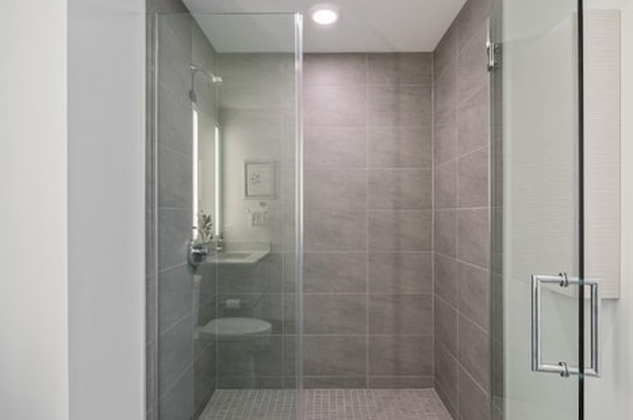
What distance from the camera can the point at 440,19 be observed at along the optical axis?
2.95m

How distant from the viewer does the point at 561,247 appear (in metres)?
1.17

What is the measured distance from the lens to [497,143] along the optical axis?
184 centimetres

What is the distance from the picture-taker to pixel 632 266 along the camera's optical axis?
1.26 meters

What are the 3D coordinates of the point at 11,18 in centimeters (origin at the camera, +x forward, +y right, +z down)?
(144, -92, -58)

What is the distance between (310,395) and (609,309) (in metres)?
2.44

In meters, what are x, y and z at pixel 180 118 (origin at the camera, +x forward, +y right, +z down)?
(2.14, -0.61, -0.41)

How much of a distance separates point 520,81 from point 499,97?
0.27 metres

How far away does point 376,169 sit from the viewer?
3498mm

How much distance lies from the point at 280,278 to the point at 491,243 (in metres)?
0.93

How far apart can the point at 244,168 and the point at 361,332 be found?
1.87 meters

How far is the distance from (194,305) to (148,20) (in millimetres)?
1287

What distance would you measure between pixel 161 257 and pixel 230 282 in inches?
13.3

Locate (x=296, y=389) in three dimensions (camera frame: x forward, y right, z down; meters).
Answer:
(2.12, -0.09, 0.81)

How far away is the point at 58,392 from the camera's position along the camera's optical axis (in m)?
1.42

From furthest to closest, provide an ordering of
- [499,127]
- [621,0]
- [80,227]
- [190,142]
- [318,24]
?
[318,24]
[190,142]
[499,127]
[80,227]
[621,0]

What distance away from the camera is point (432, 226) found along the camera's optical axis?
3485 millimetres

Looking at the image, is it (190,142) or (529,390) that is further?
(190,142)

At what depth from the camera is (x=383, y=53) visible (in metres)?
3.54

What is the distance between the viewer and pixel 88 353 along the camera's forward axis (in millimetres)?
1562

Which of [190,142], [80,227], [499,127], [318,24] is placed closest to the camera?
[80,227]

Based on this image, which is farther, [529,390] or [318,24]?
[318,24]

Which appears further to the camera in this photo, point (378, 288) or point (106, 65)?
point (378, 288)
